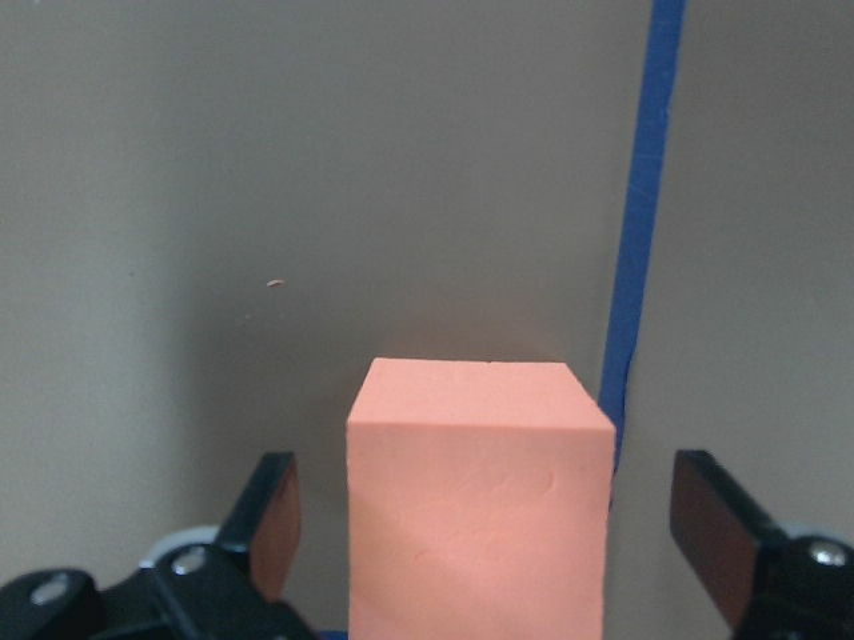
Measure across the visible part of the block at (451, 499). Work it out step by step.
Real span ≈ 6.1 cm
Endpoints: (350, 499), (609, 499)
Span in pixels = 609 − 350 = 259 px
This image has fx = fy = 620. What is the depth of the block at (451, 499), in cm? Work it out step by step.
Distance = focal length × real span / span in pixels = 620 × 6.1 / 259 = 14.6 cm
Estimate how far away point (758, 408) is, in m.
0.207
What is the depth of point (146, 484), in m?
0.212
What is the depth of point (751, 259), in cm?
19.7
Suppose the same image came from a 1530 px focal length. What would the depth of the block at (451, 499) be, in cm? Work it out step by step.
Distance = focal length × real span / span in pixels = 1530 × 6.1 / 259 = 36.0 cm
